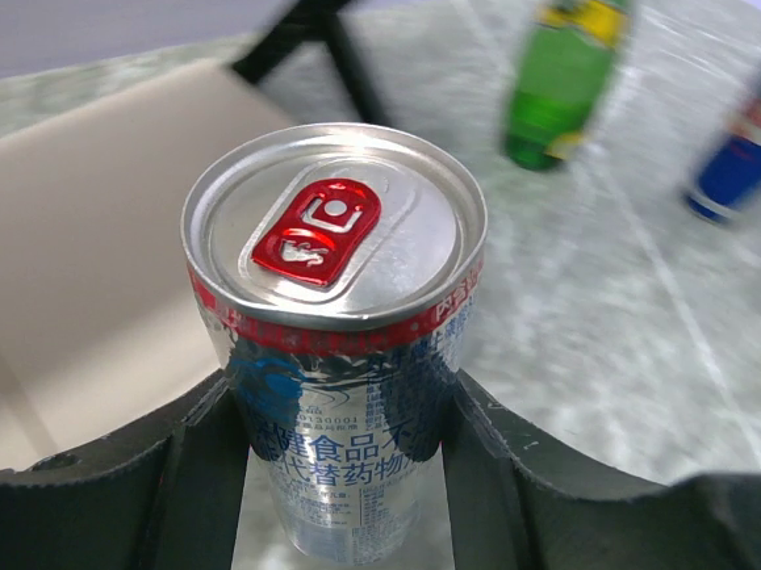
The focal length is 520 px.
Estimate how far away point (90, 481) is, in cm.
6.2
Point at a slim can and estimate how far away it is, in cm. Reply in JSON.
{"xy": [334, 237], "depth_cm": 8.5}
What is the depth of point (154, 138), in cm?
34.8
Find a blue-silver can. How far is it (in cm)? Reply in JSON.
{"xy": [757, 147], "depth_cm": 32.3}
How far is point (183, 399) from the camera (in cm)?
11.0
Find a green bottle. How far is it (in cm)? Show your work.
Position in the image: (567, 62)
Edge pixels: (522, 60), (602, 89)
Size in pixels = √((602 − 522)² + (89 − 60)²) = 85 px
True size ≈ 5.6 cm
Distance = focal length × true size ÷ size in pixels = 520 × 5.6 ÷ 85 = 34.3 cm
